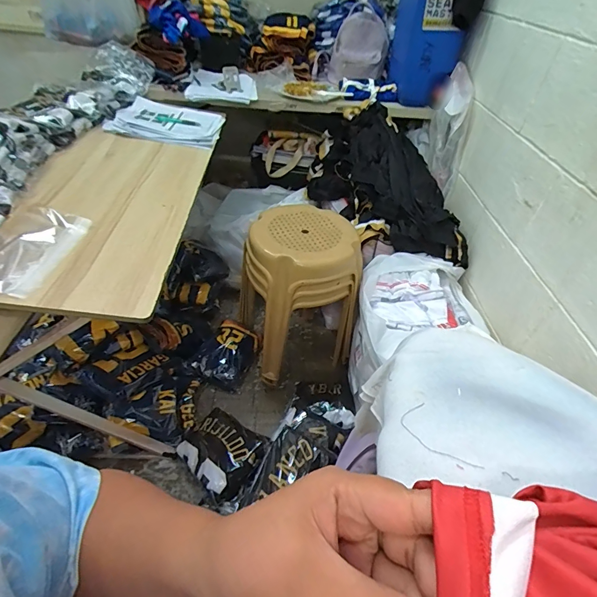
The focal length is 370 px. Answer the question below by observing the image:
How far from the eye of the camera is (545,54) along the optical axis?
0.849 m

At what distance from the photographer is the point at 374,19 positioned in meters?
1.341

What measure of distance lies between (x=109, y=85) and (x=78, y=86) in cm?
18.0

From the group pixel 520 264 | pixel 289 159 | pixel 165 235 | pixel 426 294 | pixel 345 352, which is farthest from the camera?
pixel 289 159

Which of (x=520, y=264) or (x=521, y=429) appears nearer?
(x=521, y=429)

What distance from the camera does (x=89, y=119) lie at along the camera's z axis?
1.021 metres

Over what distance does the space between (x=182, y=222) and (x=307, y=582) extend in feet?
2.419

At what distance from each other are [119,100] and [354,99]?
0.781 m

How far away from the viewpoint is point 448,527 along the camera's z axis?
156 mm

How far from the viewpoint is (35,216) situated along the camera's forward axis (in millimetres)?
718

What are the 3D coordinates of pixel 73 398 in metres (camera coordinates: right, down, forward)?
(-0.627, 0.278, 1.040)

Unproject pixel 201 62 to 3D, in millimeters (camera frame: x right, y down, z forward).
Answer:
(-367, -895, 1416)

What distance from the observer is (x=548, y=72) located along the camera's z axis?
2.775ft

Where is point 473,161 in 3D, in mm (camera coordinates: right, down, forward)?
(544, -426, 1161)

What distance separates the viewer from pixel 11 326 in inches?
36.14

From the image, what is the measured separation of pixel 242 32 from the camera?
1.436m

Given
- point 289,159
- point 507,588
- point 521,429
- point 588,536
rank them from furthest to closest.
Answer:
point 289,159 > point 521,429 > point 588,536 > point 507,588

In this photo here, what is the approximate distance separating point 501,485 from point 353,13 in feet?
5.132

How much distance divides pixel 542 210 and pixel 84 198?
3.331 ft

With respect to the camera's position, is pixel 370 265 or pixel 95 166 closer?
pixel 95 166

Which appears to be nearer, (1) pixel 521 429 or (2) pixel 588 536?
(2) pixel 588 536

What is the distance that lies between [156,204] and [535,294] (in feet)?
2.909

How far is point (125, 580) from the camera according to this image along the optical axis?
236mm
